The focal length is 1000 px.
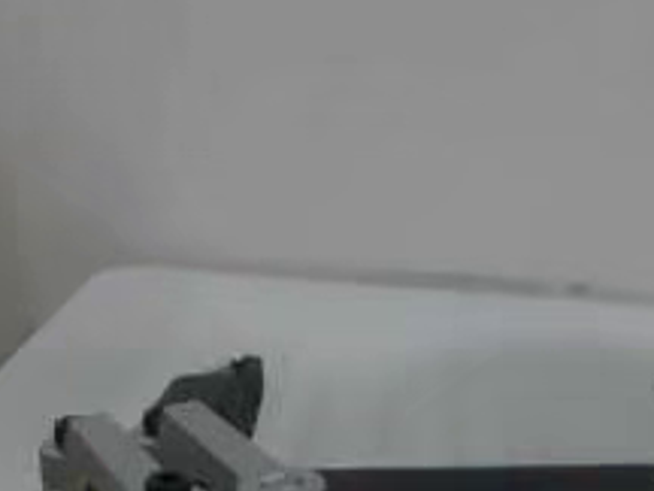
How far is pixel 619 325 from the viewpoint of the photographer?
625 mm

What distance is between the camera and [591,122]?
0.627 meters

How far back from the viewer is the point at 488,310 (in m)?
0.643

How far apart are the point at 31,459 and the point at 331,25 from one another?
12.19 inches

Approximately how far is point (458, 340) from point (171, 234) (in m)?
0.222

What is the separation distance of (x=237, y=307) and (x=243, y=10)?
189 mm

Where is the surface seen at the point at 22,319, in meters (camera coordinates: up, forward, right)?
(-0.051, 0.752, -0.218)

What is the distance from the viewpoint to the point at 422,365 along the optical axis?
0.579m

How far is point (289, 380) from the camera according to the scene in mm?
561

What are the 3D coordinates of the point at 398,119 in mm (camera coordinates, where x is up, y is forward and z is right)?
(83, 648, 48)

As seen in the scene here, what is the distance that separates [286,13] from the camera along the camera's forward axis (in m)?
0.634

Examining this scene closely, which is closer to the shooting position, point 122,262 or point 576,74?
point 576,74

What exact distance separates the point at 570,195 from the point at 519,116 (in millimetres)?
64

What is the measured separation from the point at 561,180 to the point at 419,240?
105mm

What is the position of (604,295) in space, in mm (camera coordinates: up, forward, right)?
(-33, 663, 187)

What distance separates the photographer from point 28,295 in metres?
0.743

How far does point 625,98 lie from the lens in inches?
24.29

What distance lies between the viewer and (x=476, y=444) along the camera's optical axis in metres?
0.504

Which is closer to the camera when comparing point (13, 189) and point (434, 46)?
point (434, 46)

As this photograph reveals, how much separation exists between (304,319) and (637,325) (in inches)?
8.28
